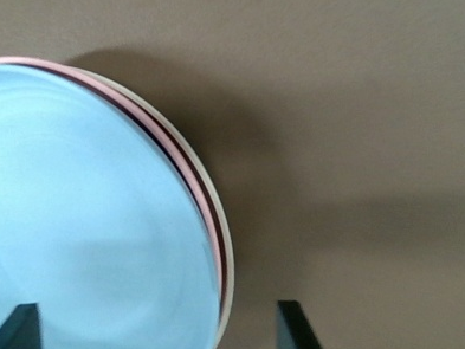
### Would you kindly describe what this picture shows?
A stack of round plates, with a light blue one on top and pink and off-white rims showing beneath it, sits on a plain brownish surface, with dark gripper tips at the bottom edge.

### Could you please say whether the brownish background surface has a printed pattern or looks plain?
It looks plain, with only soft shadows falling across it.

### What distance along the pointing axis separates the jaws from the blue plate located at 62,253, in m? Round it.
0.08 m

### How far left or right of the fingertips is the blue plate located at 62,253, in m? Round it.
0.06 m left

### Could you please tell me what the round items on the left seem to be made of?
They seem to be made of plastic.

